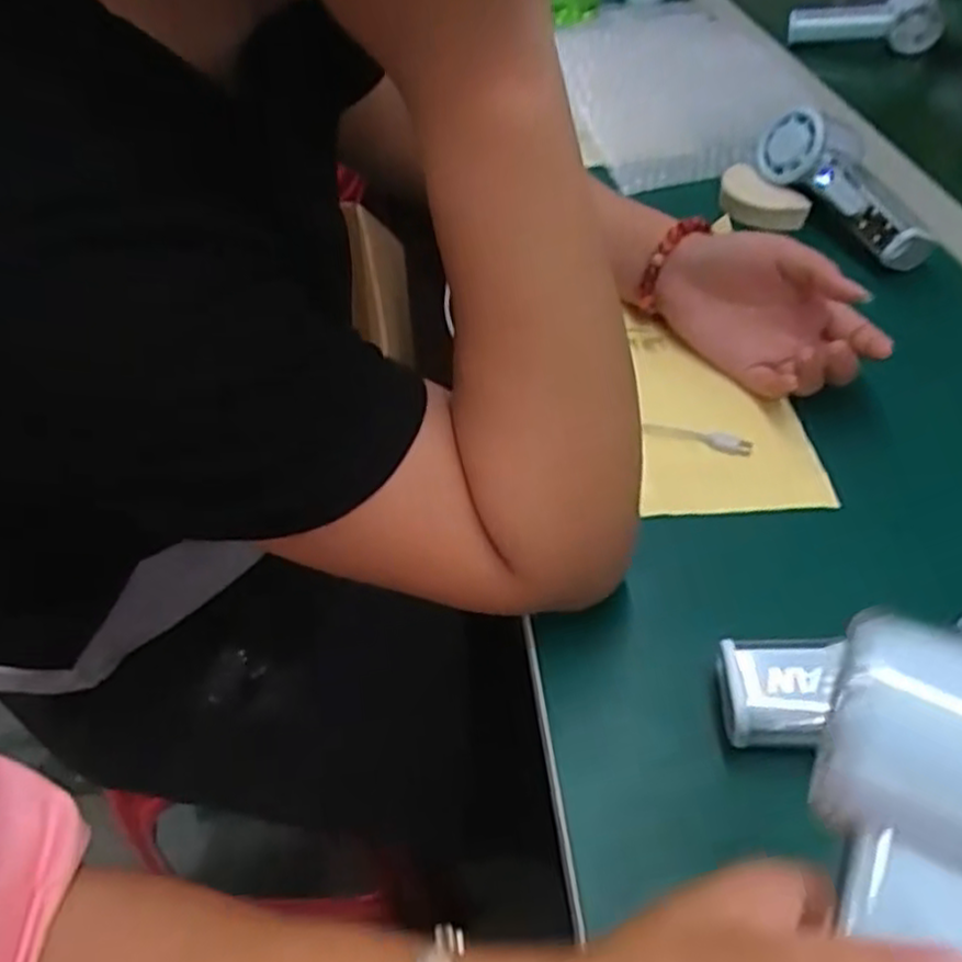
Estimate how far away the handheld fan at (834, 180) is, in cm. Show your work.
Edge pixels: (774, 120), (909, 271)
Physical span ≈ 15.0 cm
Apparent span = √((909 - 774)² + (271 - 120)²) = 203 px
Focal length ≈ 780 px
Depth = focal length × physical span / apparent span = 780 × 15.0 / 203 = 57.6 cm
